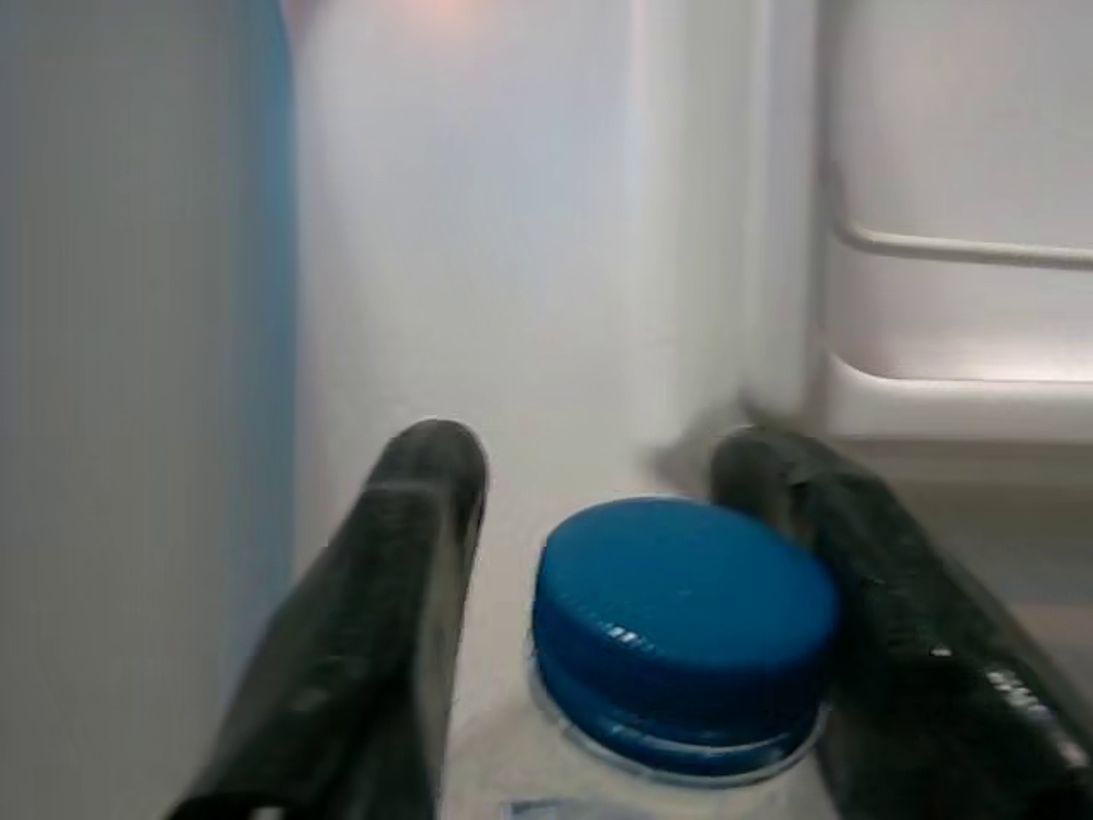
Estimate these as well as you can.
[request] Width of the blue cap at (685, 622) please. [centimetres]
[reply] roughly 2.8 cm
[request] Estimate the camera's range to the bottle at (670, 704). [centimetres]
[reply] 6.3 cm.
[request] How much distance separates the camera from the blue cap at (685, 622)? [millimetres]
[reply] It's roughly 65 mm from the lens.
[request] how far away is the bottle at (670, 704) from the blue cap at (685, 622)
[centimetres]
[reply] Approximately 0.7 cm.
